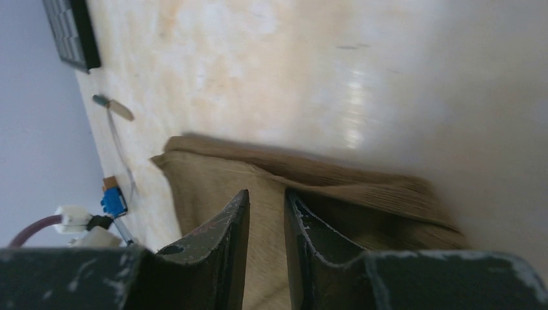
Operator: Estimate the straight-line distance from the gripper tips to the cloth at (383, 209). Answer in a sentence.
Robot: The Euclidean distance from the gripper fingertips to the cloth at (383, 209) is 0.062 m.
